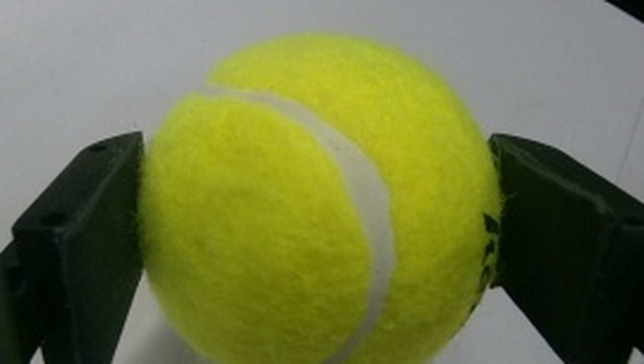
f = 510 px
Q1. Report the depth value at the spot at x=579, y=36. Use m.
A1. ~0.285 m

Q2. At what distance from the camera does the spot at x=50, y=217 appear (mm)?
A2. ~75 mm

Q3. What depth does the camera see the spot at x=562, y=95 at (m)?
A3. ~0.255 m

